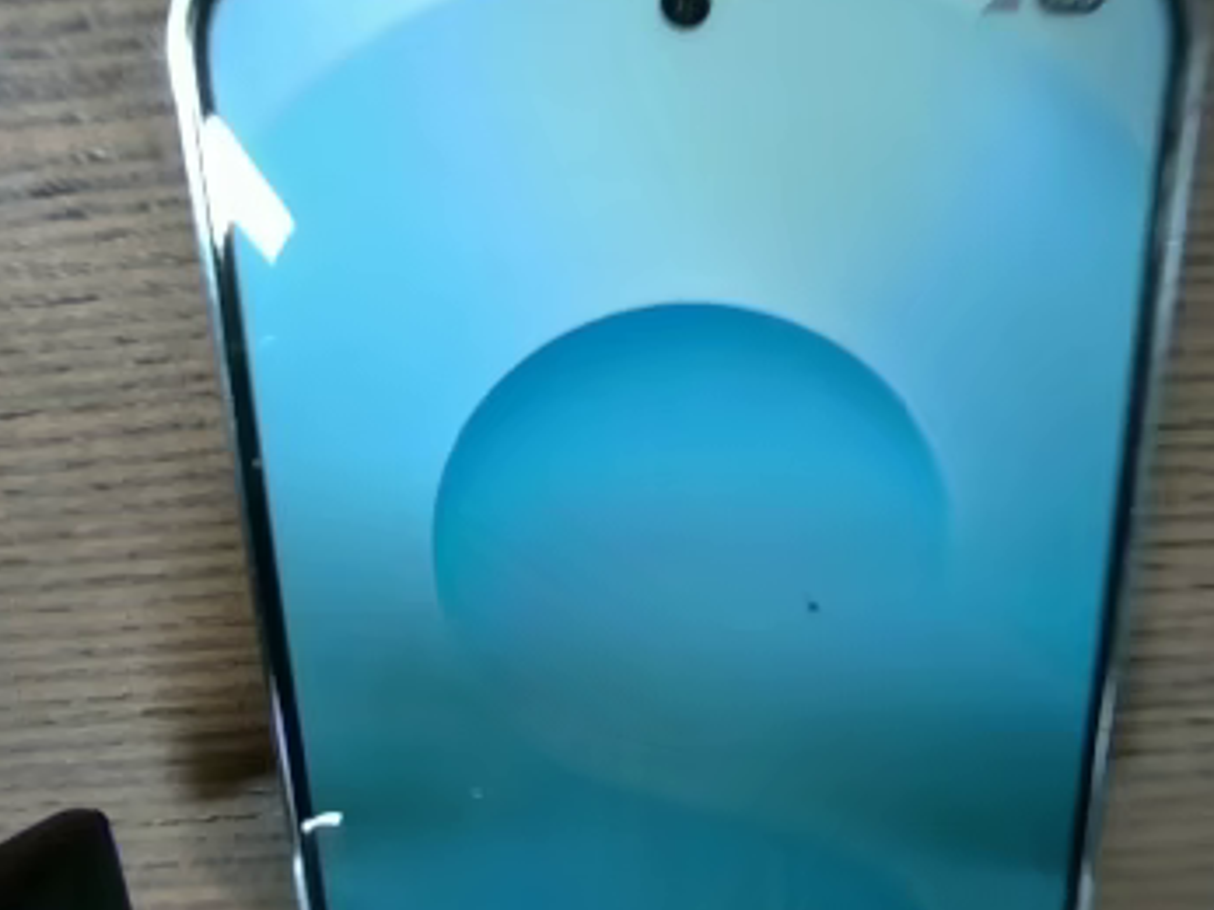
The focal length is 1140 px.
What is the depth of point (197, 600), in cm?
9.9
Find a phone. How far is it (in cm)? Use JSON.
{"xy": [687, 201], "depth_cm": 8.2}
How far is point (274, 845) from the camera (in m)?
0.107
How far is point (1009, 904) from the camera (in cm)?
10.3
